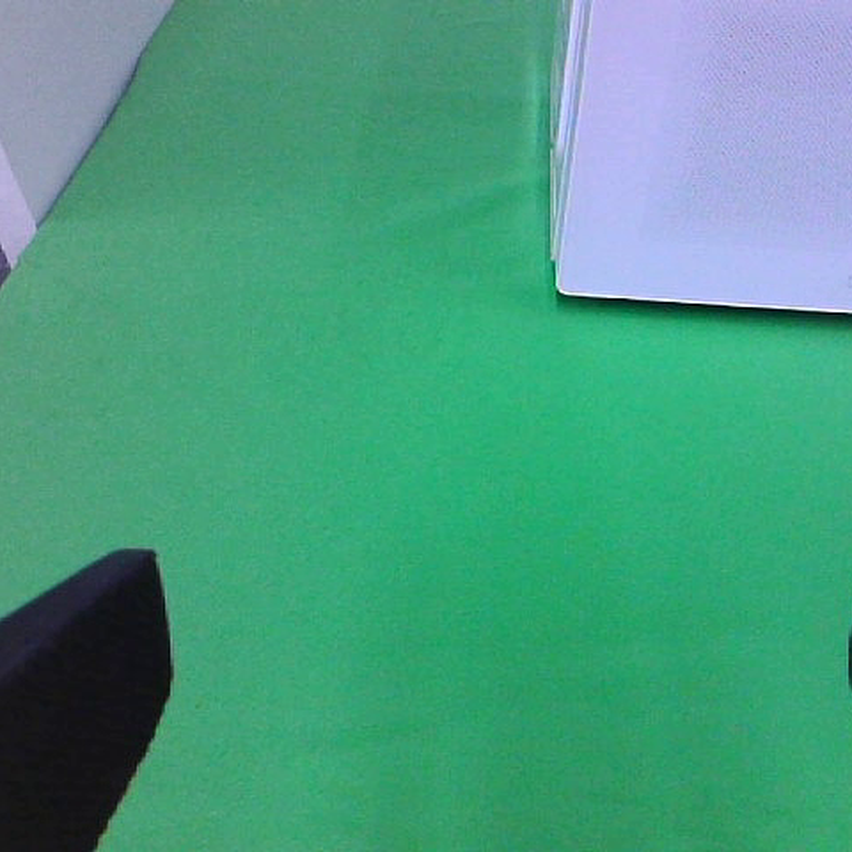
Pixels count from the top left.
[INFO] fingertip distance (the green cloth @ [512, 549]): 279 millimetres
